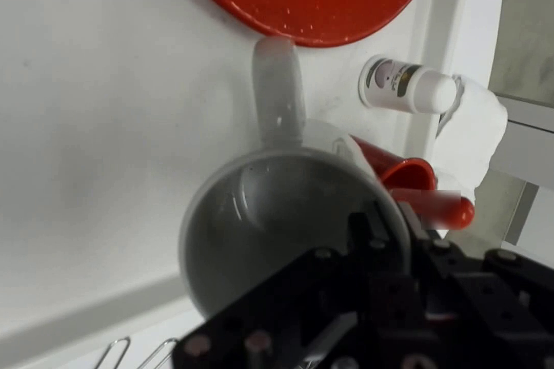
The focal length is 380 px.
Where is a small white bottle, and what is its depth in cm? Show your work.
Position in the image: (402, 86)
Endpoints: (360, 77), (454, 100)
Size in the image = √((454 - 360)² + (100 - 77)²) = 97 px
Actual size ≈ 7.8 cm
Distance from the camera = focal length · actual size / size in the image = 380 · 7.8 / 97 = 30.6 cm
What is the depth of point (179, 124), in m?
0.233
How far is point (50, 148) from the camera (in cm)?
19.5
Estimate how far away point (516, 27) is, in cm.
216.0
